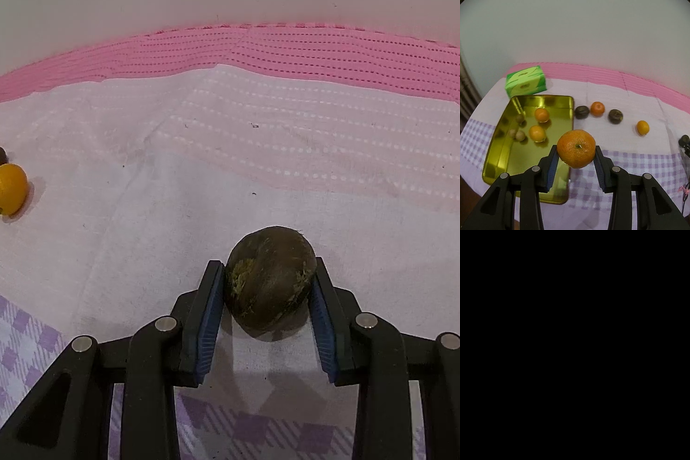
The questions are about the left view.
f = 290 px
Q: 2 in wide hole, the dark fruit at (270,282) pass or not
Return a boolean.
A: true
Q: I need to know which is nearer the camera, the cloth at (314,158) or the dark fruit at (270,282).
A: the dark fruit
